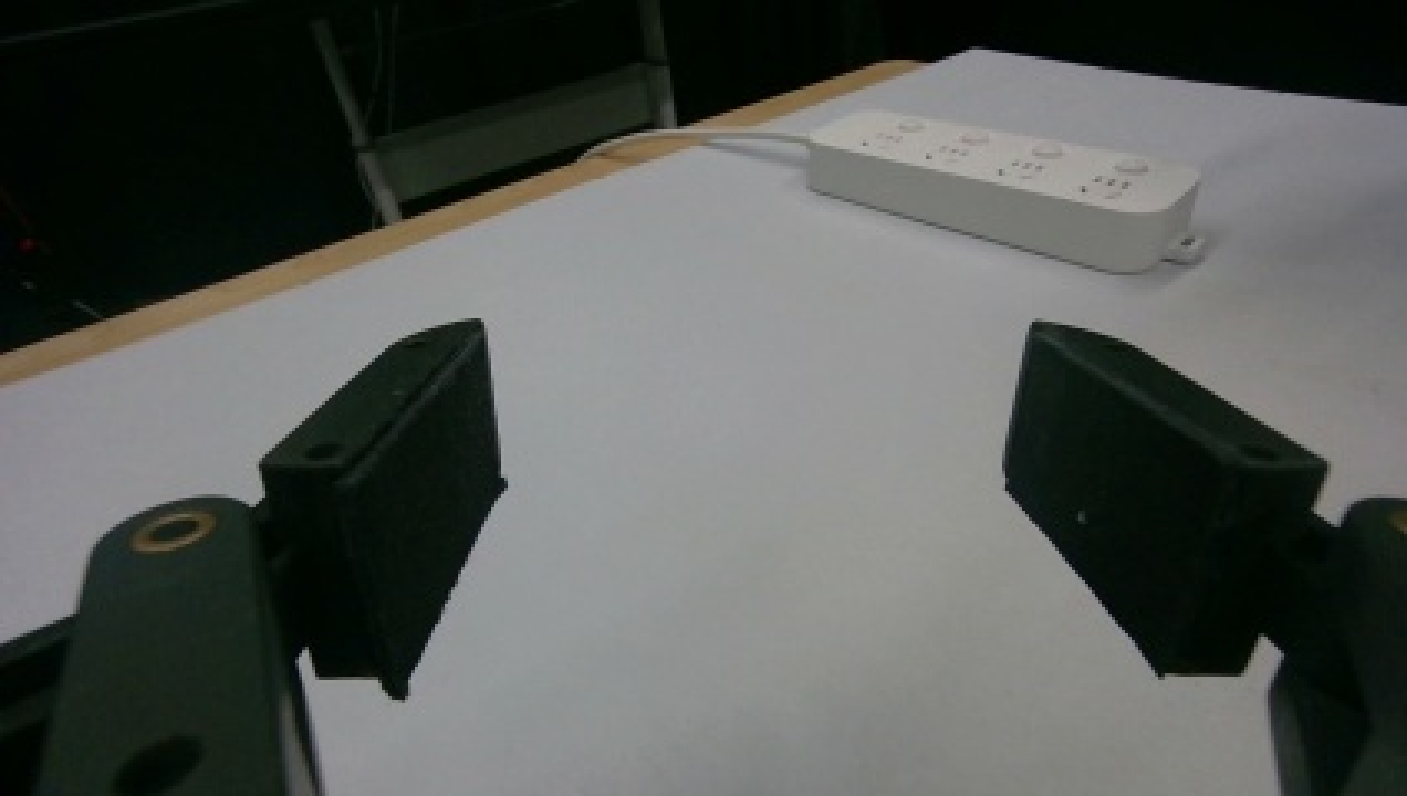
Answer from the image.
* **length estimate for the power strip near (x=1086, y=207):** 20.0 cm
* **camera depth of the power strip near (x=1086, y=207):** 33.1 cm
